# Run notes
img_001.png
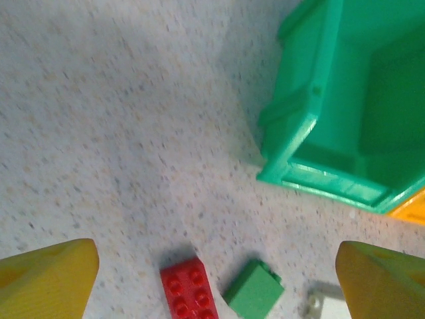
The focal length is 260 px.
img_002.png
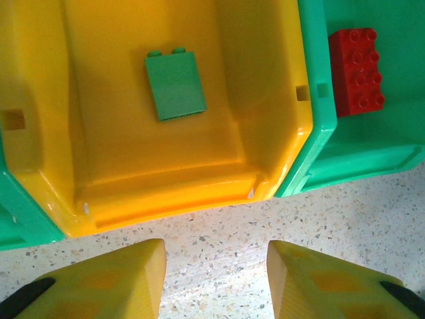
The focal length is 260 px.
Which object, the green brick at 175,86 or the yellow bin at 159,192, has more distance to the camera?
It would be the green brick.

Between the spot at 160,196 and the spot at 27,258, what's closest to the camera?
The spot at 160,196 is nearer the lens.

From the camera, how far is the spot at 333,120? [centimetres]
Depth: 11.9 centimetres.

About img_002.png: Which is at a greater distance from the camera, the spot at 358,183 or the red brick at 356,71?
The spot at 358,183 is the farther one.

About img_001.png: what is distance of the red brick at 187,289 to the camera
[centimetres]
It's roughly 18.1 centimetres from the lens.

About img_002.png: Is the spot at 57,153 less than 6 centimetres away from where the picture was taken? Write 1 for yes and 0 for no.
0

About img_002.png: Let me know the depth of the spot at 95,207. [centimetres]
Depth: 12.4 centimetres.

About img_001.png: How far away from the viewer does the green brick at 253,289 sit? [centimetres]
Depth: 19.9 centimetres.

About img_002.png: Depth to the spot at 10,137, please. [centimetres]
I'd say 8.7 centimetres.

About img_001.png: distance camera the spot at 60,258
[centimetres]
Roughly 7.4 centimetres from the viewpoint.

